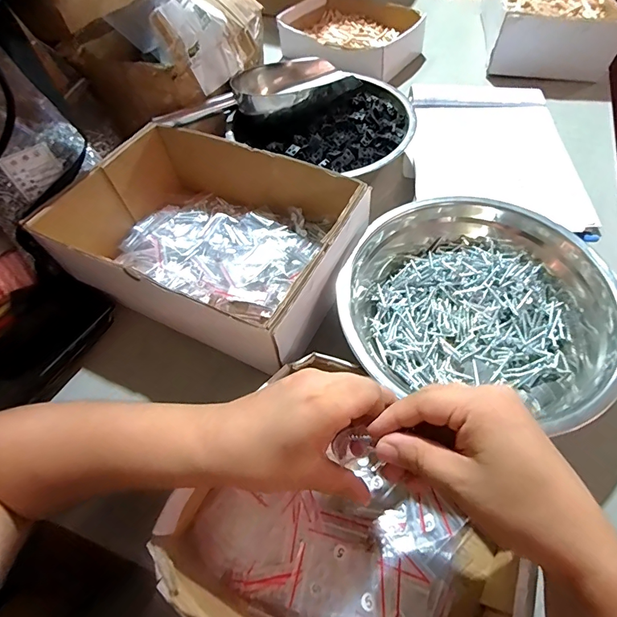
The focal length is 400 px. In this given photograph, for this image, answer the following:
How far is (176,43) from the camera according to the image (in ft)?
1.43

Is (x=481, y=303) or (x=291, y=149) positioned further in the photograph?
(x=291, y=149)

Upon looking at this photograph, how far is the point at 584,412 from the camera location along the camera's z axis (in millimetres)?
293

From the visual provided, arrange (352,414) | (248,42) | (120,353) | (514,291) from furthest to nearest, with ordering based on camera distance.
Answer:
(248,42) > (120,353) > (514,291) > (352,414)

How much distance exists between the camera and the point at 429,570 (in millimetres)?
305

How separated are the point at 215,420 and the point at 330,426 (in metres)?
0.08

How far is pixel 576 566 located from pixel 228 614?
0.687 ft

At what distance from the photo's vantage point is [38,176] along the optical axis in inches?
16.31

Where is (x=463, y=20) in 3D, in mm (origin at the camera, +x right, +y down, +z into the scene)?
(331, -617, 789)

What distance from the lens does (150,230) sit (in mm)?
496

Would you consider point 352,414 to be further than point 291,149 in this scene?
No

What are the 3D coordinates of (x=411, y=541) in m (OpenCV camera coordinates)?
(0.080, 0.176, 0.317)

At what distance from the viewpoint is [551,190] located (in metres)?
0.50

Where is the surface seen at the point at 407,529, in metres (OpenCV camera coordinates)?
(0.078, 0.170, 0.322)

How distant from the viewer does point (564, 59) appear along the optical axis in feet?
1.98

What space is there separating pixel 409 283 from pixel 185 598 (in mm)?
317

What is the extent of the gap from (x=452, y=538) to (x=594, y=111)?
64.9cm

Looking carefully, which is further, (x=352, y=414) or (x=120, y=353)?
(x=120, y=353)

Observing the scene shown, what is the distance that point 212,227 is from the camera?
467mm

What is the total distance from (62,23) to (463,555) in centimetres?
72.2

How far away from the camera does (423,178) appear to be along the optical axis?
52.4 centimetres

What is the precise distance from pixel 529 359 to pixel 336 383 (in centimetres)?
22.5

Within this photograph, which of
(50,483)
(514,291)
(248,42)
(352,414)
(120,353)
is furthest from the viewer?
(248,42)
